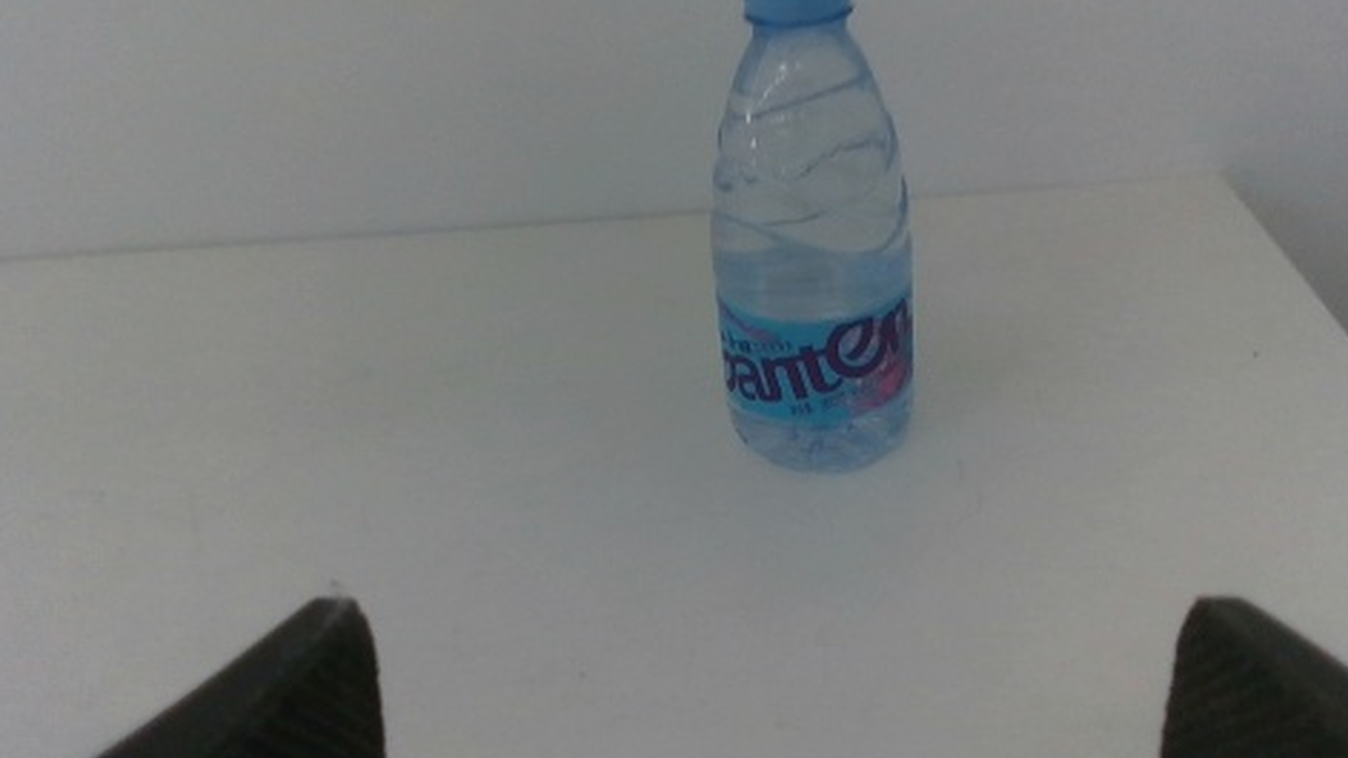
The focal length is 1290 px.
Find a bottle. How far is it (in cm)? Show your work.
Location: (811, 224)
Endpoints: (710, 212), (907, 207)
Size in the image = √((907 - 710)² + (212 - 207)²) = 197 px
Real size ≈ 6.2 cm
Depth = focal length × real size / size in the image = 1290 × 6.2 / 197 = 40.6 cm
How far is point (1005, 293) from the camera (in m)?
0.546
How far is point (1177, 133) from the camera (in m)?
0.624
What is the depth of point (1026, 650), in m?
0.362
